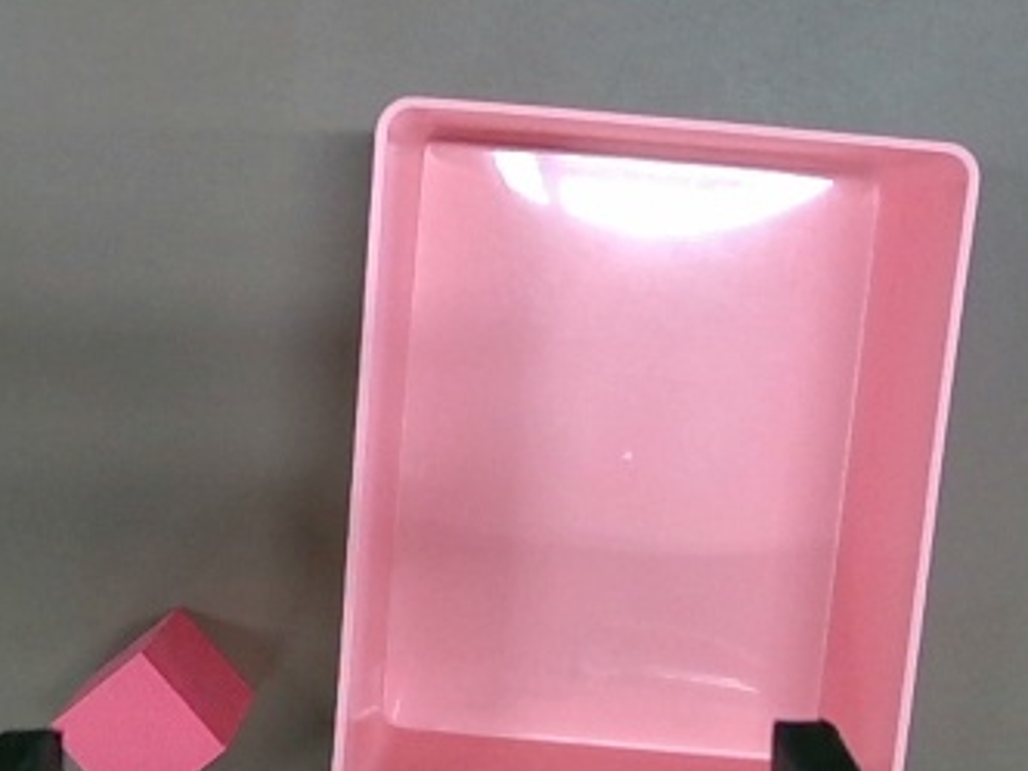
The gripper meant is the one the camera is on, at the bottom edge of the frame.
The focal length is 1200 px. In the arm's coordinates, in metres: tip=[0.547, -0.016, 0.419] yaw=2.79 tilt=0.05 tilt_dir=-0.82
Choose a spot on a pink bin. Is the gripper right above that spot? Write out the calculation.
Pink bin: at (911, 490)
Spot straight below the gripper: (510, 351)
Error right in the picture: about 0.171 m
Error up in the picture: about -0.051 m
Picture right, in the arm's axes = (cos(yaw), sin(yaw)) = (cos(2.79), sin(2.79)) = (-0.939, 0.344)
Picture up, in the arm's axes = (-sin(yaw), cos(yaw)) = (-0.344, -0.939)
Move = error right * picture right + error up * picture up = 0.171 * (-0.939, 0.344) + (-0.051) * (-0.344, -0.939) = (-0.143, 0.107) m
Goal = tip + move = (0.547, -0.016) + (-0.143, 0.107) = (0.404, 0.091) m
Distance to move = sqrt((-0.143)^2 + 0.107^2) = 0.179 m
Lined up (within 0.02 m)? 0.179 >= 0.02, so no
